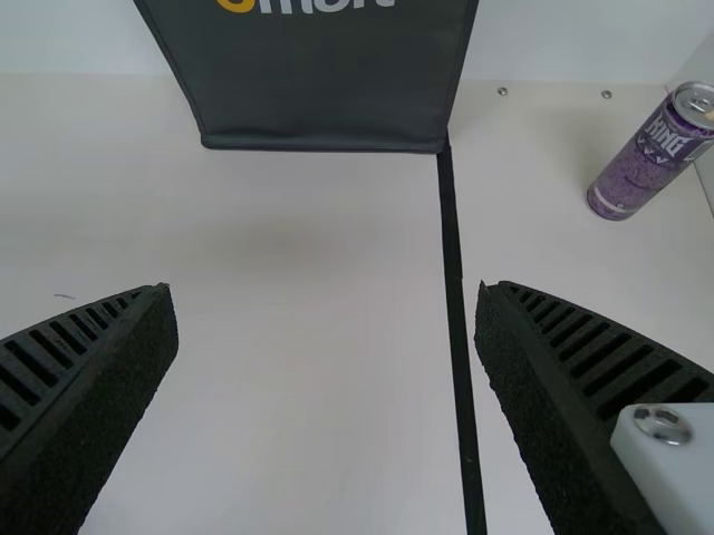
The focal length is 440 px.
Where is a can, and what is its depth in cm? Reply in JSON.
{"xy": [675, 136], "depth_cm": 38.3}
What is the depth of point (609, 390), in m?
0.07
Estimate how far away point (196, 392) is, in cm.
41.9
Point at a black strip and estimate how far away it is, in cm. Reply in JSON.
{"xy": [447, 192], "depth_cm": 51.6}
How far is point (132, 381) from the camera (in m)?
0.09
